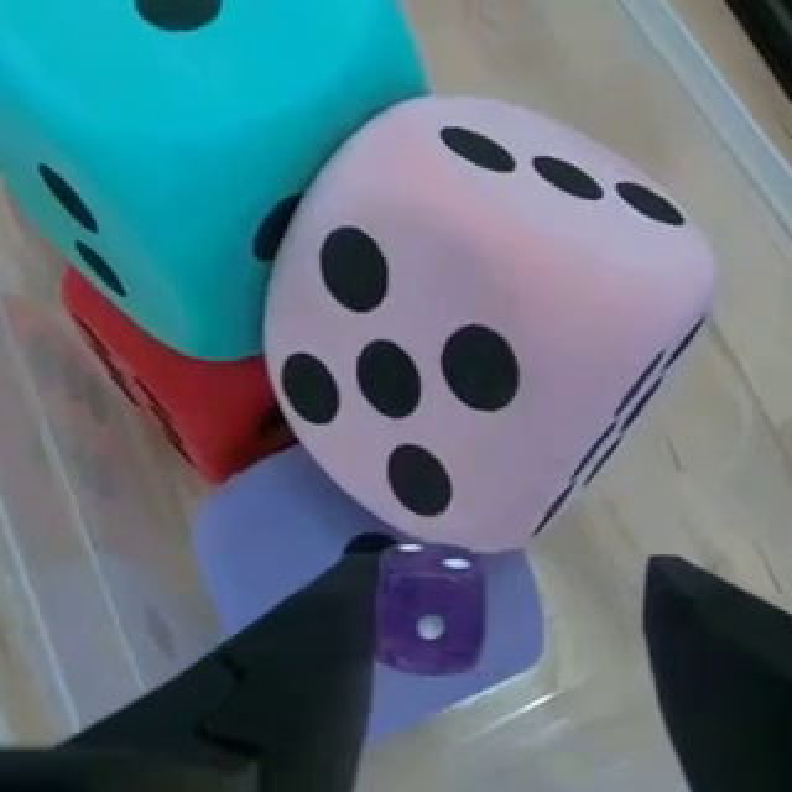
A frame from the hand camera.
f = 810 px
Suppose a check flags an error unless the red die at <206, 399> sits right of the gripper from the camera's view. Would the check pass? no
Sweeping your eyes across this photo in one direction, from which side, left or right, should you start so that the red die at <206, 399> is seen before the pink die at <493, 275>? left
Pulled directly away from the camera, would the pink die at <493, 275> lead the way ahead of the red die at <206, 399>? no
